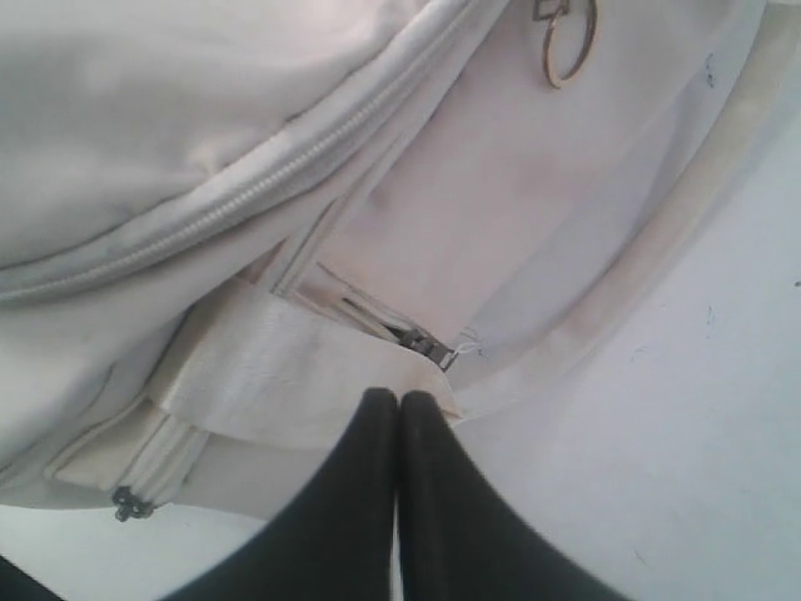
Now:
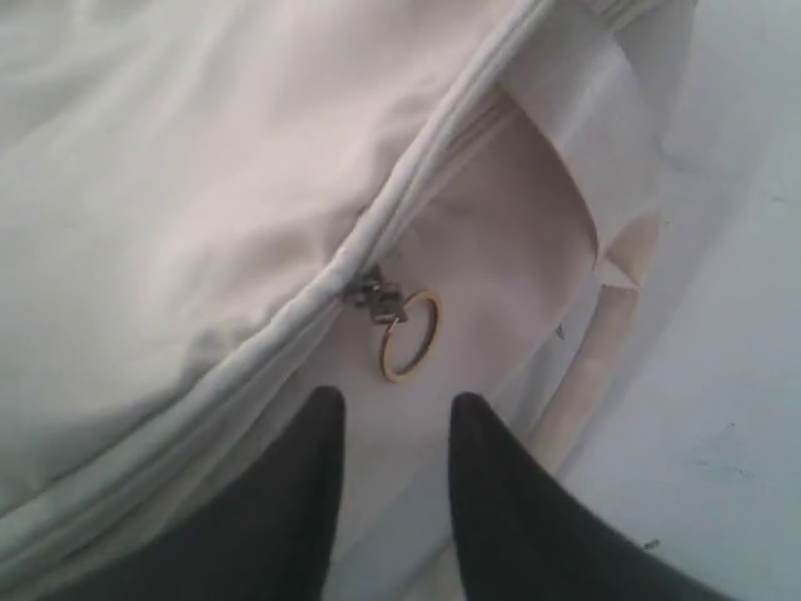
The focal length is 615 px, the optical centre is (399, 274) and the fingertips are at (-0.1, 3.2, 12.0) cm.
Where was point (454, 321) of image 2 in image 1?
[613, 23]
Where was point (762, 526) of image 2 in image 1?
out of view
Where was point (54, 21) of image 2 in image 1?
out of view
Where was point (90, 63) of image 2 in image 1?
out of view
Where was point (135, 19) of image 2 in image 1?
out of view
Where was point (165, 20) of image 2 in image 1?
out of view
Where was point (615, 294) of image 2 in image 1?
[779, 20]
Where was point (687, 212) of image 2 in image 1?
out of view
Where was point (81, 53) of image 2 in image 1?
out of view
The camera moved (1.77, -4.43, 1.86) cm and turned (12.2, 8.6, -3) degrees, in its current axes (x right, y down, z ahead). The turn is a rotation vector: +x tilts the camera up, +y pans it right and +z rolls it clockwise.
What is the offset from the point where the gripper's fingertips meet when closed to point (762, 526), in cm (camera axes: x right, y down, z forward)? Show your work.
Same point in image 1: out of view, so can't triangulate
Depth by eye ≈ 27.6 cm
Right of the camera ≈ 16.1 cm
Down from the camera ≈ 11.2 cm
From the fingertips = (right, down, depth) - fingertips = (16.1, 11.2, 27.6) - (-0.1, 3.2, 12.0) = (16.2, 8.0, 15.6) cm
Would closing now pinch that exact spot? no
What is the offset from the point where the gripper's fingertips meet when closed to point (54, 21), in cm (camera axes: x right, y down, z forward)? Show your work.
Same point in image 1: out of view, so can't triangulate
Depth by eye ≈ 26.3 cm
Right of the camera ≈ -14.6 cm
Down from the camera ≈ -10.7 cm
From the fingertips = (right, down, depth) - fingertips = (-14.6, -10.7, 26.3) - (-0.1, 3.2, 12.0) = (-14.5, -13.9, 14.3) cm
Would closing now pinch that exact spot? no
